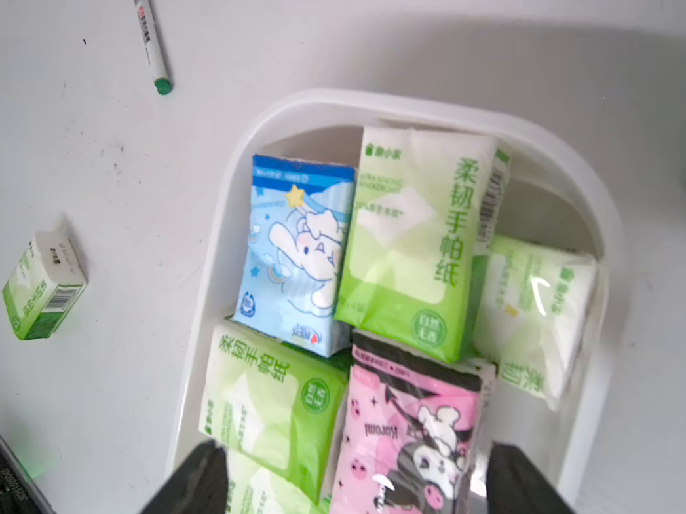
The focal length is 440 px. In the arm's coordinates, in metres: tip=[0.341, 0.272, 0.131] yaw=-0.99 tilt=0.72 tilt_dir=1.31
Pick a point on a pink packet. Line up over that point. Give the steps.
Pink packet: pixel (409, 440)
Spot straight below the gripper: (439, 388)
Error right in the picture ≈ -0.011 m
Error up in the picture ≈ -0.018 m
Picture right, in the arm's axes = (cos(yaw), sin(yaw)) = (cos(-0.99), sin(-0.99)) = (0.549, -0.836)
Picture up, in the arm's axes = (-sin(yaw), cos(yaw)) = (0.836, 0.549)
Move = error right × picture right + error up × picture up = -0.011 × (0.549, -0.836) + (-0.018) × (0.836, 0.549) = (-0.021, -0.001) m
Target = tip + move = (0.341, 0.272) + (-0.021, -0.001) = (0.320, 0.271) m
Distance to move = √((-0.021)² + (-0.001)²) = 0.021 m
Lined up before moving (within 0.02 m)? 0.021 ≥ 0.02, so no
